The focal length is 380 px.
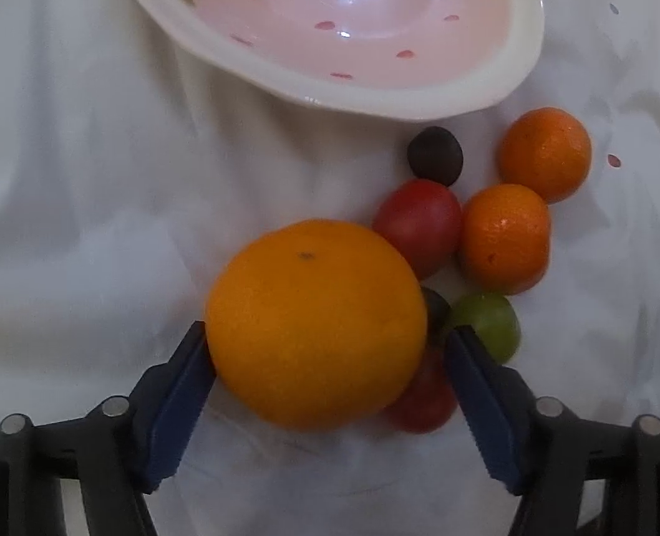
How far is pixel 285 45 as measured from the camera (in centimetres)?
12.4

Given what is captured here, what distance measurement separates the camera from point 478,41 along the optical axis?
0.143 m

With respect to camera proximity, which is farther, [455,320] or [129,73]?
[455,320]

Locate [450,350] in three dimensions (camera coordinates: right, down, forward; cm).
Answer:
(3.5, 2.5, 10.8)

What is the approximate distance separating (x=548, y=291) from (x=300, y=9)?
6.50 inches

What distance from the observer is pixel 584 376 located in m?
0.152

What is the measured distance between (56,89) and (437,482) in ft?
0.661

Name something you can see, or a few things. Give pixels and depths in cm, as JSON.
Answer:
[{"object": "plate", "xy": [516, 73], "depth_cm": 13.0}]

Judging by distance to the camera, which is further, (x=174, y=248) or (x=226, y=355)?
(x=174, y=248)

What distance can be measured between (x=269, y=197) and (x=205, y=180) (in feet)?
0.074

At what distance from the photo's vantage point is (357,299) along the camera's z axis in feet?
0.303

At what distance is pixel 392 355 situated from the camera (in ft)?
0.306

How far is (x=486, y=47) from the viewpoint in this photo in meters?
0.140

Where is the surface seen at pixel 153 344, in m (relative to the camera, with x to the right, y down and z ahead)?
(-0.056, 0.025, 0.111)

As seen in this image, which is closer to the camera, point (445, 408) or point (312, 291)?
point (312, 291)

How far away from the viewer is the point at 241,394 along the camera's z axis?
0.315 ft

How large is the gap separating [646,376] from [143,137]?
310mm

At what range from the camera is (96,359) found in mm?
103
